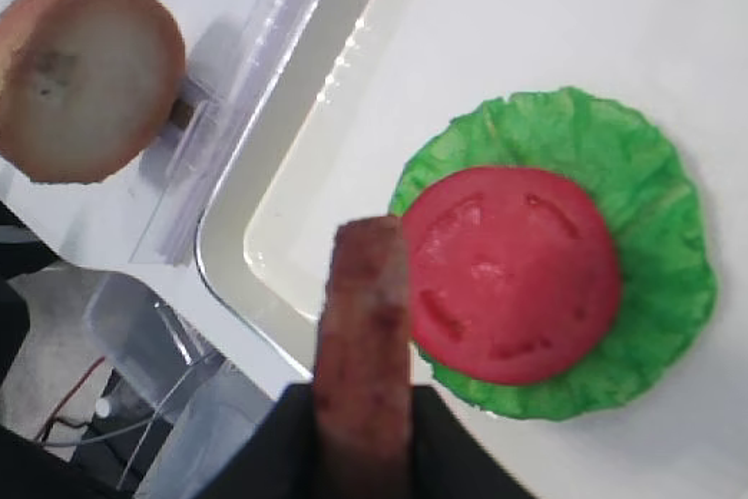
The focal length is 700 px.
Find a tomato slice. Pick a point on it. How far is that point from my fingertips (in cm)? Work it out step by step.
Where the fingertips would meet: at (358, 429), depth ≈ 12.2 cm
Tomato slice: at (515, 258), depth ≈ 25.1 cm
Forward = object depth - fingertip depth = 25.1 - 12.2 = 12.9 cm
Right of the fingertips ≈ 5.6 cm
Down from the fingertips ≈ -3.5 cm
Total distance = √(forward² + right² + down²) = √(12.9² + 5.6² + (-3.5)²) = 14.5 cm
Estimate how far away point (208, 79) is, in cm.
34.4
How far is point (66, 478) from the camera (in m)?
0.47
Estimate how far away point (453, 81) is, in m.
0.29
